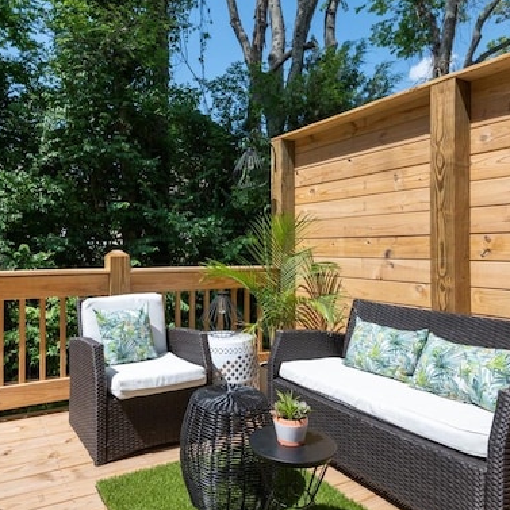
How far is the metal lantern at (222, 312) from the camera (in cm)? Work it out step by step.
Edges: (222, 290), (222, 329)
Physical size ≈ 32.7 cm
Size in pixels = 329 - 290 = 39 px
Focal length ≈ 470 px
Depth = focal length × physical size / size in pixels = 470 × 32.7 / 39 = 394.1 cm
